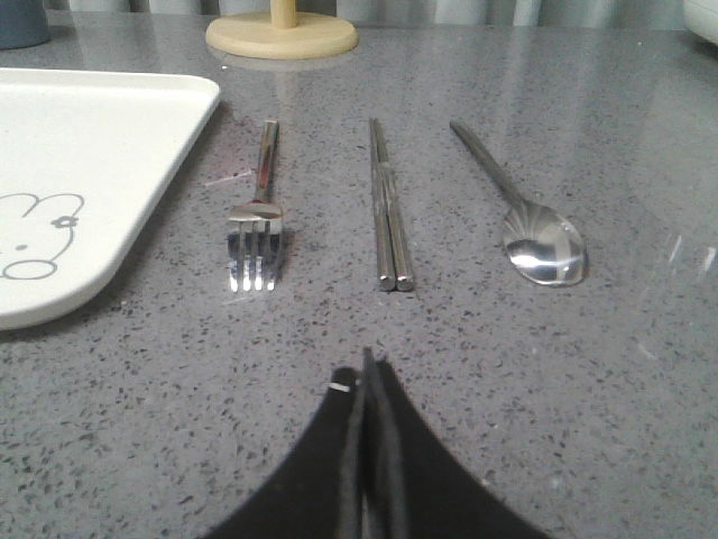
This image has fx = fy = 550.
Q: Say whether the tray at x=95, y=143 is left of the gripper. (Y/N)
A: Y
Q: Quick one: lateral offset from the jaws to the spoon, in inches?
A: right by 3.3 inches
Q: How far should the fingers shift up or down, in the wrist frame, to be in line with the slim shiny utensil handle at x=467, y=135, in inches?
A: up by 0.7 inches
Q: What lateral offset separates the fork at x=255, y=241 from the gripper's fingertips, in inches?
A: left by 1.8 inches
